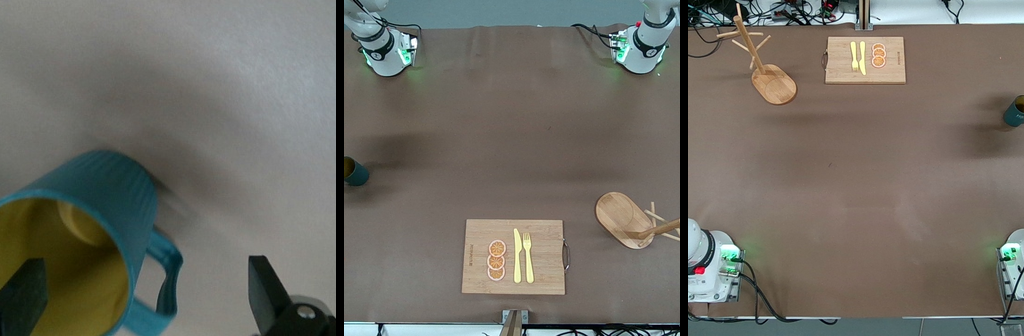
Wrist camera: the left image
To line up on the cup at [105, 190], the camera view shows the gripper should go up.
To aim the arm at the small handle at [165, 277], jog it 0.8 cm right and 5.0 cm down.
With respect to the gripper tips, the lateral displacement of the cup at [105, 190] is 2.2 cm left.
